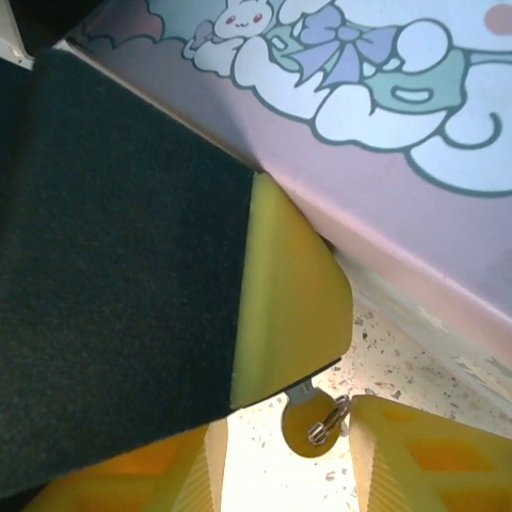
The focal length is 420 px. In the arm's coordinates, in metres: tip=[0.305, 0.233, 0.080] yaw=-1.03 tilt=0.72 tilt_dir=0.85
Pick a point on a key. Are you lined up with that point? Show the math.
Key: pixel (309, 422)
Going straight down, the gripper lands at: (288, 415)
Offset right in the picture ≈ 0.005 m
Offset up in the picture ≈ -0.001 m
Picture right, in the arm's axes = (cos(yaw), sin(yaw)) = (cos(-1.03), sin(-1.03)) = (0.515, -0.857)
Picture up, in the arm's axes = (-sin(yaw), cos(yaw)) = (0.857, 0.515)
Move = offset right × picture right + offset up × picture up = 0.005 × (0.515, -0.857) + (-0.001) × (0.857, 0.515) = (0.002, -0.005) m
New position = tip + move = (0.305, 0.233) + (0.002, -0.005) = (0.307, 0.228) m
Length of the move = √(0.002² + (-0.005)²) = 0.005 m
Lined up (within 0.02 m)? 0.005 < 0.02, so yes
